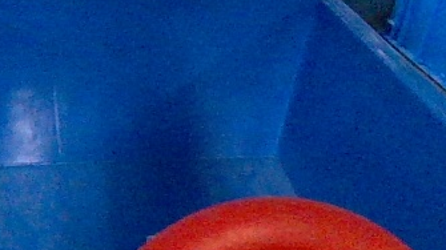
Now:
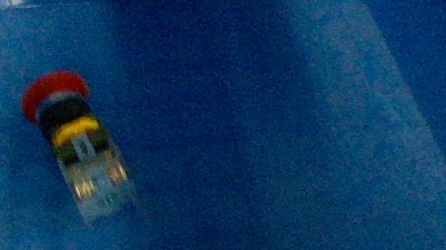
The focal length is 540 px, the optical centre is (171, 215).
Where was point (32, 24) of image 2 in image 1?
[45, 175]
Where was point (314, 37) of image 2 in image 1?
[245, 187]
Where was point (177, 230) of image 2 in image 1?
out of view
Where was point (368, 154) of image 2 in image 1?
out of view
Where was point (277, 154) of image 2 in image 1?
out of view
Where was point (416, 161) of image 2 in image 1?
out of view
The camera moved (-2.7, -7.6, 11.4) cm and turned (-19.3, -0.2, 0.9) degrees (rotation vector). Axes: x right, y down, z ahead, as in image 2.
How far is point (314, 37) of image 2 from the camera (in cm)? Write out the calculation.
Match in image 1: (245, 187)
Lens distortion: small
With the camera's turn undone = (245, 187) rotated by (19.3, 0.2, -0.9) degrees = (251, -8)
Shift in x = 251 - 314 = -63 px
Pixels from centre = 251 - 171 = 80 px
Depth = (focal length * move right - pixels from centre * move ahead) / shift = (540 * (-2.7) - 80 * 11.4) / (-63) = (-1458 - 912) / (-63) = -2370 / (-63) = 37.6 cm
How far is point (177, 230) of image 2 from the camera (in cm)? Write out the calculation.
Match in image 1: out of view, so can't triangulate
Depth ≈ 29.3 cm
